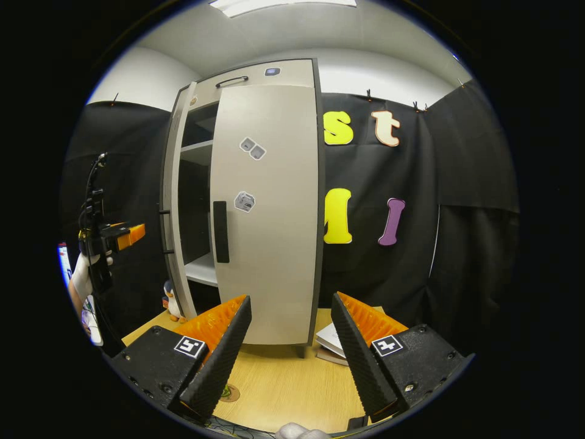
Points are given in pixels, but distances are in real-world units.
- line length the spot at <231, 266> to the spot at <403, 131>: 1198mm
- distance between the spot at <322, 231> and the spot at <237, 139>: 329mm
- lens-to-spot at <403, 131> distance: 824mm
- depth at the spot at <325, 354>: 461mm
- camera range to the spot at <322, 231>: 422mm
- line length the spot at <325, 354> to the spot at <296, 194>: 604mm
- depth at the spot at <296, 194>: 410mm
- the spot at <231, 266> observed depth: 440mm
